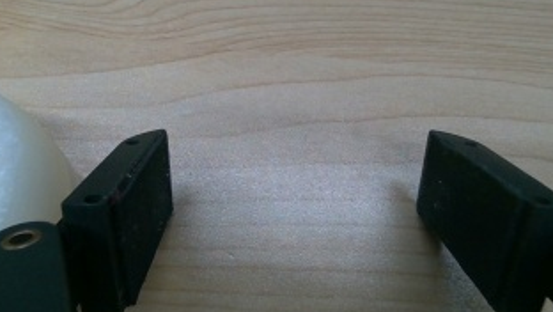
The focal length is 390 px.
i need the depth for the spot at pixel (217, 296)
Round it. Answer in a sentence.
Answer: The camera is separated from the spot at pixel (217, 296) by 10 centimeters.
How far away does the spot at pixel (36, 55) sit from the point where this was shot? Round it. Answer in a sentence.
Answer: In camera coordinates, the spot at pixel (36, 55) has a depth of 13 centimeters.
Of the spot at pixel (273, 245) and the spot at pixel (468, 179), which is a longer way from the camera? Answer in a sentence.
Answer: Of the spot at pixel (273, 245) and the spot at pixel (468, 179), the camera is farther from the spot at pixel (273, 245).
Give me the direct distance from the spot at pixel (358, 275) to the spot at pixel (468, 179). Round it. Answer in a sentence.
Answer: Between the spot at pixel (358, 275) and the spot at pixel (468, 179), the distance is 4 centimeters.
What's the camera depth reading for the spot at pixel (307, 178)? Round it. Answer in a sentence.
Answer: The spot at pixel (307, 178) has a depth from the camera of 11 centimeters.
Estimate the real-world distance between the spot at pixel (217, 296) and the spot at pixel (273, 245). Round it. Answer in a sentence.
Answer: From the spot at pixel (217, 296) to the spot at pixel (273, 245) it is 2 centimeters.
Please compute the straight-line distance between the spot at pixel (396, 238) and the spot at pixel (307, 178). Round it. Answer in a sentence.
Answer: The distance separating the spot at pixel (396, 238) and the spot at pixel (307, 178) is roughly 3 centimeters.
